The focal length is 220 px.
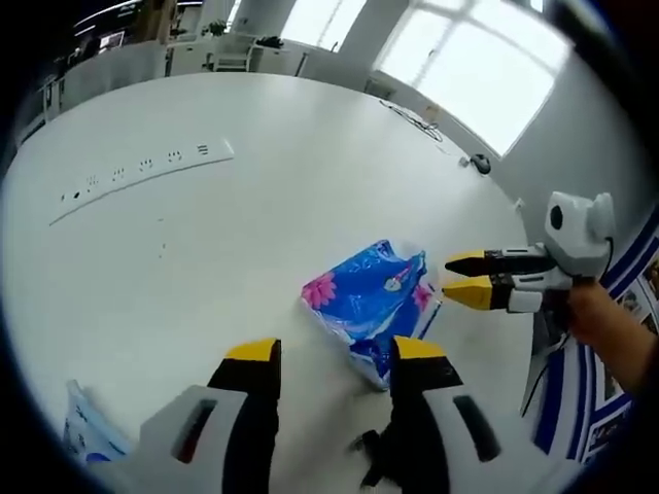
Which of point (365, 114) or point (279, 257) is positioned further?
point (365, 114)

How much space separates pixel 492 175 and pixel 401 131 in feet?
4.88

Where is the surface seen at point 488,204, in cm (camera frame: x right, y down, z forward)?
(58.2, -15.4, 66.4)

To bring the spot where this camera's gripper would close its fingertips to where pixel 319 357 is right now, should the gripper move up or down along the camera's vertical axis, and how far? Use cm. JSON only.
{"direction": "down", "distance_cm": 3.7}

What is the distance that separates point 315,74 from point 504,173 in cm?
245.8

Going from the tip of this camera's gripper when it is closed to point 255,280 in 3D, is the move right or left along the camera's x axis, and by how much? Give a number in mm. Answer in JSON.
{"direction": "left", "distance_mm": 63}

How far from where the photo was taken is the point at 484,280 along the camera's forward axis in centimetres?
15.7

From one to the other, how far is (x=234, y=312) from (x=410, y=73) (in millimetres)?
2587

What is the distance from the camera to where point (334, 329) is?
0.14 metres

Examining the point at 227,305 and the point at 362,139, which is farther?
the point at 362,139

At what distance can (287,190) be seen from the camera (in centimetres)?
25.0

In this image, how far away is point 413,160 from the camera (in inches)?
20.60

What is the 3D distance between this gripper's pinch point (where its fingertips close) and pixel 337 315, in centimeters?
3.9

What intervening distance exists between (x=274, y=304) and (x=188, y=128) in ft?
1.04

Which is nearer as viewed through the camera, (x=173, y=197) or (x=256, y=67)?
(x=173, y=197)

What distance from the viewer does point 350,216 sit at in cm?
26.6

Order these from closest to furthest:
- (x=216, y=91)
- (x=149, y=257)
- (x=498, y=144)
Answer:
(x=149, y=257)
(x=216, y=91)
(x=498, y=144)

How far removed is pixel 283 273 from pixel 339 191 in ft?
0.50

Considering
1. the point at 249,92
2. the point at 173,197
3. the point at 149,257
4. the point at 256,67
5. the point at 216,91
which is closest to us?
the point at 149,257

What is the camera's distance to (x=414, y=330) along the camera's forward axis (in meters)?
0.19

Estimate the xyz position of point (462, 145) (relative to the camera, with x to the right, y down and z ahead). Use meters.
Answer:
(1.204, -0.936, 1.634)

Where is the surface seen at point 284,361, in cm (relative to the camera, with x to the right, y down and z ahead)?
(-3.7, 8.6, 13.9)

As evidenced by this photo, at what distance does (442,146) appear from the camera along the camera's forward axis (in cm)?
91.2

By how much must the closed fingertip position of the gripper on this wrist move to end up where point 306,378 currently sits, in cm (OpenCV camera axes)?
(-1.9, 4.8, 1.3)

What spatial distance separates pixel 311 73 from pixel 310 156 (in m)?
2.76

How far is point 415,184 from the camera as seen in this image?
1.378 ft

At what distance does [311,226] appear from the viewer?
9.08 inches
